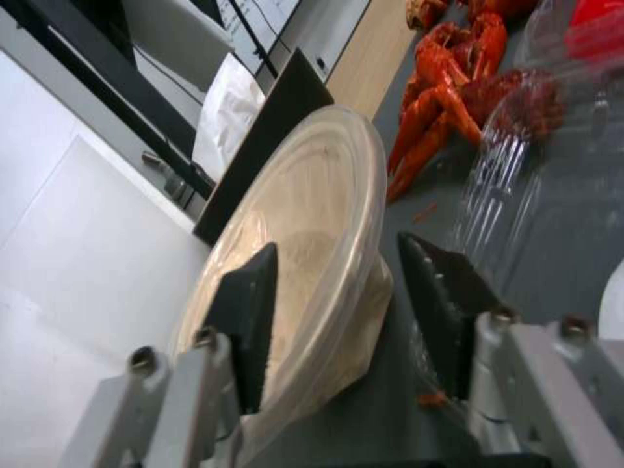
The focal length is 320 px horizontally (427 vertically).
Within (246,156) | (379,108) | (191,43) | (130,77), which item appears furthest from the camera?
(191,43)

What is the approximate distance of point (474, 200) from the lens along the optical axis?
13.9cm

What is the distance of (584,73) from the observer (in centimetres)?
10.8

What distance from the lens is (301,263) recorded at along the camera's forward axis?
210 mm

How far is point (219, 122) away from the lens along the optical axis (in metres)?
0.428

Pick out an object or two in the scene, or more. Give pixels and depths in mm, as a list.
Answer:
- beige bowl (312, 195): 200 mm

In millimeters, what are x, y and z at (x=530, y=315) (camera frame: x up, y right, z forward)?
(-20, 74, 105)

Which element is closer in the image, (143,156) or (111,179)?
(111,179)

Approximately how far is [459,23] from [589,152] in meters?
0.166

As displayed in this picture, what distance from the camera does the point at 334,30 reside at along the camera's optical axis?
9.008 ft

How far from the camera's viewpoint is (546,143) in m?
0.125

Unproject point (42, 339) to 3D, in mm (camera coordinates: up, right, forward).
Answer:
(-100, -345, 404)

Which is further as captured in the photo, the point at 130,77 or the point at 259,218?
the point at 130,77

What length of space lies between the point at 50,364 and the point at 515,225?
52.4cm

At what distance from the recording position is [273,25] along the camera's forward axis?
89.73 inches

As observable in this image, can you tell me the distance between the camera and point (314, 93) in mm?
428

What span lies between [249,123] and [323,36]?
8.377 ft

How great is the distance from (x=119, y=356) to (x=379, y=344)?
1.281ft
